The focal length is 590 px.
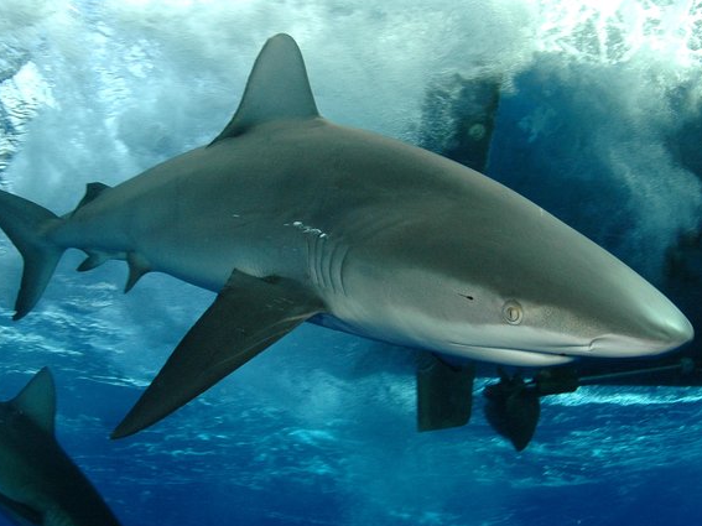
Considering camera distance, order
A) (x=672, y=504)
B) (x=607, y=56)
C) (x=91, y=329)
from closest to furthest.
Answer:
(x=607, y=56) → (x=91, y=329) → (x=672, y=504)

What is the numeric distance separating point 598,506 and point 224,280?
1705 inches

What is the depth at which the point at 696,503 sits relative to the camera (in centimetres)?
4057

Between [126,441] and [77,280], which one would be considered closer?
[77,280]

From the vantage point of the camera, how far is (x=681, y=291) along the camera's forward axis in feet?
27.8

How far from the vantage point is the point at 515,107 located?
6612 millimetres

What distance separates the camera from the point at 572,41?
617cm

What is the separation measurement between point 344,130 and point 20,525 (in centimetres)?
481

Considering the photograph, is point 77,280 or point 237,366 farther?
point 77,280

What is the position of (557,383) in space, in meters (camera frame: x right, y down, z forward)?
(2.15, 1.25, 6.09)

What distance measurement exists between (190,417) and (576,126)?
1925 centimetres

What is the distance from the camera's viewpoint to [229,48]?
21.5ft

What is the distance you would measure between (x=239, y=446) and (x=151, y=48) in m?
22.1

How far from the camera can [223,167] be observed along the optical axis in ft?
10.4

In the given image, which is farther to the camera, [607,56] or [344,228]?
[607,56]

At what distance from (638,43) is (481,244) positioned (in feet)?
17.7

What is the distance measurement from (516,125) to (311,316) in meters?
5.23

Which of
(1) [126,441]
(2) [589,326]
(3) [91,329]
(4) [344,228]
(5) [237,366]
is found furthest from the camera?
(1) [126,441]

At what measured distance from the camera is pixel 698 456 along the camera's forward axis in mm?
27770

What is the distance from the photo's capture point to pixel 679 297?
857 cm

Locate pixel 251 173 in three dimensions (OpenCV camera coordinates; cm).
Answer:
(-50, -45, 300)

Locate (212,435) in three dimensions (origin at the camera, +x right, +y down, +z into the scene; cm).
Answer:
(-574, 712, 2450)

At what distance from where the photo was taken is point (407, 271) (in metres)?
2.07
